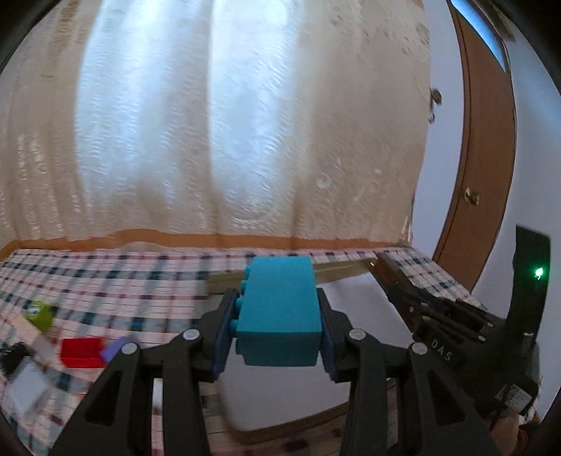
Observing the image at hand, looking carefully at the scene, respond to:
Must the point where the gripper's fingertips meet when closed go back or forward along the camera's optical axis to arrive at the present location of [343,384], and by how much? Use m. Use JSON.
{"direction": "forward", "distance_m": 0.052}

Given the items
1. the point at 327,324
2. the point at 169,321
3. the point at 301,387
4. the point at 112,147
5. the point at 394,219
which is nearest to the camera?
the point at 327,324

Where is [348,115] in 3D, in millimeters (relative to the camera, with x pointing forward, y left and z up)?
(329, -136, 227)

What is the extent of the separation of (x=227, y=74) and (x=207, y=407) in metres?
0.44

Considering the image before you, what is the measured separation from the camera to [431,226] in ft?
2.01

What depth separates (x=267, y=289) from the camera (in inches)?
4.39

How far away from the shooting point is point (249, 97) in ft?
0.94

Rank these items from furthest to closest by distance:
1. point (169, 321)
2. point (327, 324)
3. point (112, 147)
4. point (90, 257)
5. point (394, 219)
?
point (394, 219), point (90, 257), point (112, 147), point (169, 321), point (327, 324)

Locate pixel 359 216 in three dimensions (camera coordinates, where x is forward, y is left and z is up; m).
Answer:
(0.443, -0.188, 0.051)

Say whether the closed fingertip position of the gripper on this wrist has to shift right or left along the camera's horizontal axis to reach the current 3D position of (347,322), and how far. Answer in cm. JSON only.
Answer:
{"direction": "right", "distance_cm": 3.3}

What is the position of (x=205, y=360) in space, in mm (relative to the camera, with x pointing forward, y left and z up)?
(67, 25, -44)

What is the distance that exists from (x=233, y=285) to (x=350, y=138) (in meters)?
0.33

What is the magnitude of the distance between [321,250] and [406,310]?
0.30m

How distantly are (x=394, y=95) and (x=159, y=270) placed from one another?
1.828ft

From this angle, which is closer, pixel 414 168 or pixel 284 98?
pixel 284 98

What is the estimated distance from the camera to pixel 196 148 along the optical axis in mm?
304

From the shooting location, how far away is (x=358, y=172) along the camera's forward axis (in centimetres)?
38.8

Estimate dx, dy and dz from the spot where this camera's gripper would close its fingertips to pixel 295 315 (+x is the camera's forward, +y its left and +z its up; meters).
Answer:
(-0.036, -0.010, 0.000)

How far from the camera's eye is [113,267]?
310 mm

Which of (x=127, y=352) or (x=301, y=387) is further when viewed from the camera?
(x=301, y=387)

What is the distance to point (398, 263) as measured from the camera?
44.9 cm

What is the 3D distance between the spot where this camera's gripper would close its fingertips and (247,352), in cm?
4.4

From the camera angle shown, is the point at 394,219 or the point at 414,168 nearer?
the point at 414,168

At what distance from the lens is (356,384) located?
0.05 m

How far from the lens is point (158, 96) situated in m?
0.26

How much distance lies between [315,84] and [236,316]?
38.2 cm

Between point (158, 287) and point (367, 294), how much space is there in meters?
0.34
